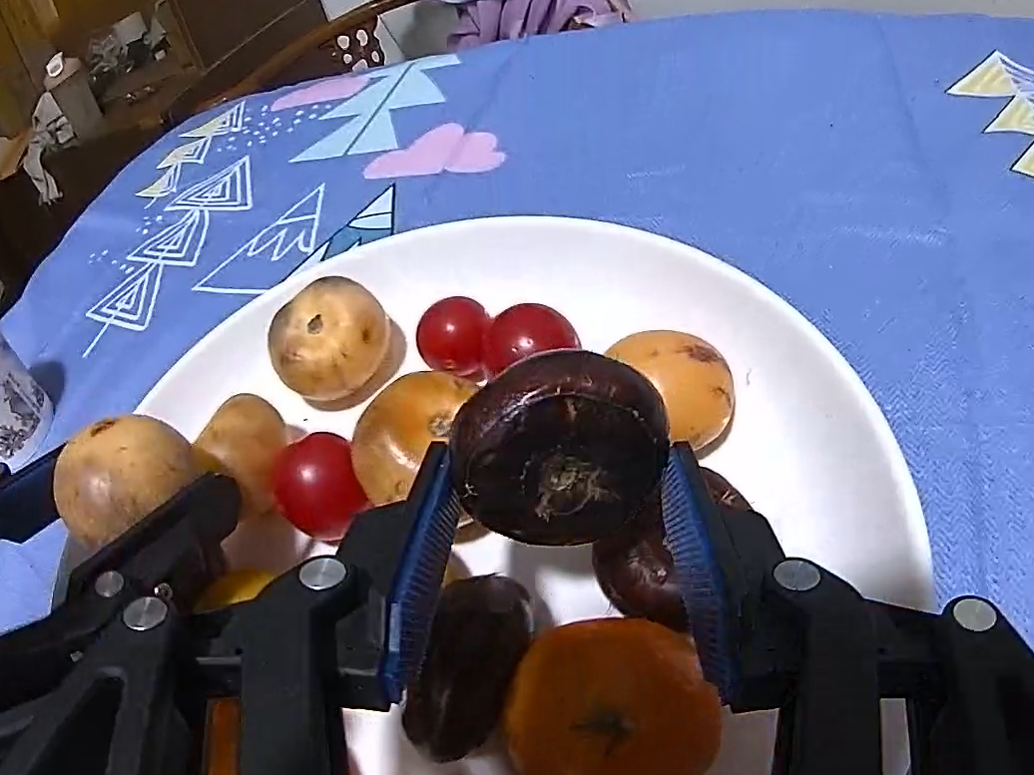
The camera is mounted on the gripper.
Does a 0.02 metres opening suffice to grasp the dark-brown round fruit across its width? Return a boolean. False
How far does the white round plate @ (839, 380) sit from the dark-brown round fruit @ (559, 445)? Roughly is fine. About 0.08 metres
